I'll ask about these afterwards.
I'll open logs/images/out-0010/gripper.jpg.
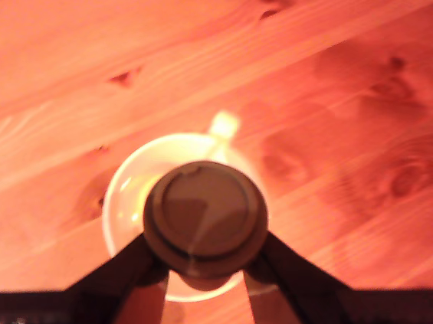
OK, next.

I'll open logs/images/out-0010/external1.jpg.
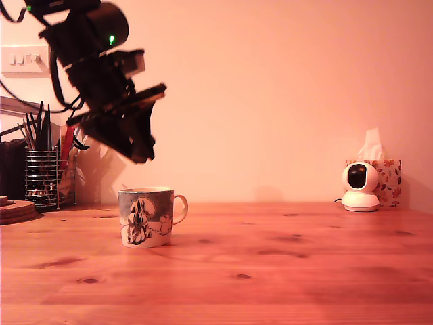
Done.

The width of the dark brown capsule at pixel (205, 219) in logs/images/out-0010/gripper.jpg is 3 centimetres.
